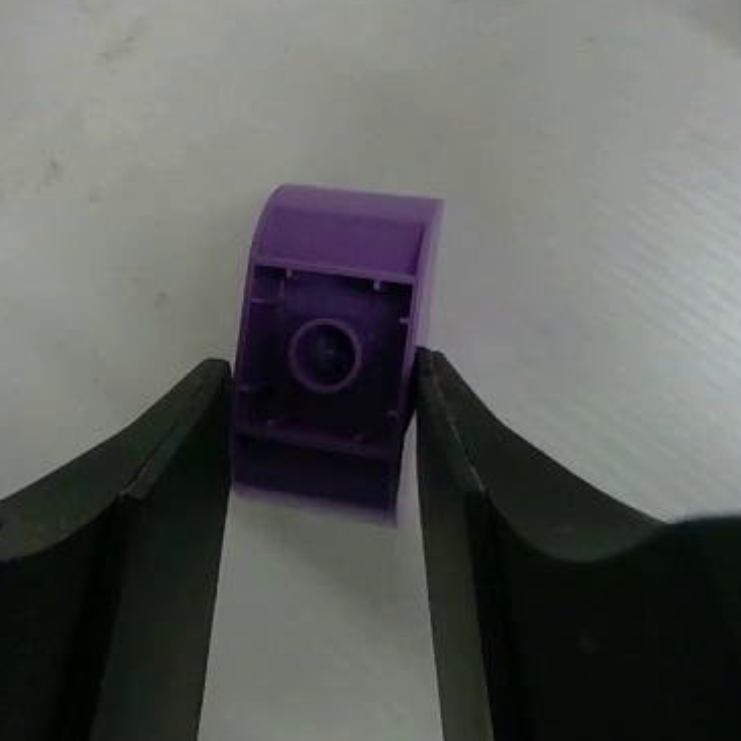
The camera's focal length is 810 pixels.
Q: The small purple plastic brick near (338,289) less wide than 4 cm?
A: Yes.
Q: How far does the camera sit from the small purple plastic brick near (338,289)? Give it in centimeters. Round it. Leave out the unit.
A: 14
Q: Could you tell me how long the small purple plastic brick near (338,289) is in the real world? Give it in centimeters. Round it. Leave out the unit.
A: 5
